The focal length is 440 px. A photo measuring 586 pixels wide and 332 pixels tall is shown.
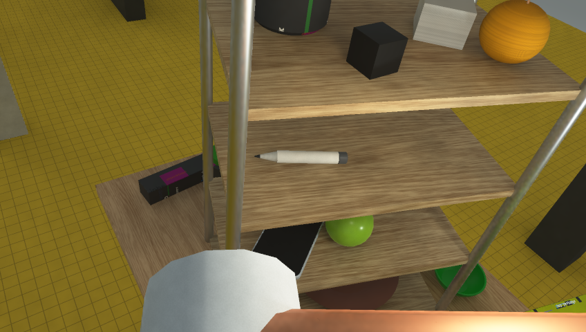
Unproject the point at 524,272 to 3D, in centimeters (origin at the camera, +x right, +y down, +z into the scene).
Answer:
(107.8, 49.5, 204.3)

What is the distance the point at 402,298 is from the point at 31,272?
159.2 centimetres

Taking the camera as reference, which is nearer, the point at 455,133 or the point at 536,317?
the point at 536,317

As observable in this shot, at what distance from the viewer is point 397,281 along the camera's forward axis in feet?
2.481

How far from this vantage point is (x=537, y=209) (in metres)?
2.370

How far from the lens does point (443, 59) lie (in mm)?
459

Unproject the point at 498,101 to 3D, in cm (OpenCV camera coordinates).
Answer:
(19.9, -6.3, 42.5)

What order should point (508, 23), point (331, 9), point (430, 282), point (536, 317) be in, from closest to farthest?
point (536, 317), point (508, 23), point (331, 9), point (430, 282)

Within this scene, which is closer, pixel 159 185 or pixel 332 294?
pixel 332 294

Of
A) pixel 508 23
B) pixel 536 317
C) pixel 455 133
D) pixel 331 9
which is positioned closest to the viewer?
pixel 536 317

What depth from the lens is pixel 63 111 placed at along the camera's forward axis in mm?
2492

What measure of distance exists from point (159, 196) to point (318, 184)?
44.6 centimetres

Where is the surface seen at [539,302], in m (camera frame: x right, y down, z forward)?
(1.084, 0.601, 1.929)

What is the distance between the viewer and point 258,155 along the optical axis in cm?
52.0

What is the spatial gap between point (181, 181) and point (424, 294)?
499mm

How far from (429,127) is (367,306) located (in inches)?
12.08

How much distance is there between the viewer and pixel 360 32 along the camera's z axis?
1.315ft

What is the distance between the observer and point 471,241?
7.029 ft

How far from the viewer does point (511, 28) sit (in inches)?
16.89

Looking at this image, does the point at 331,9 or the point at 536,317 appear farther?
the point at 331,9

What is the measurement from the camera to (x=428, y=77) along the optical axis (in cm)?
42.7

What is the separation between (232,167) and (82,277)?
1645 mm

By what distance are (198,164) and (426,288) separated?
49.7 cm
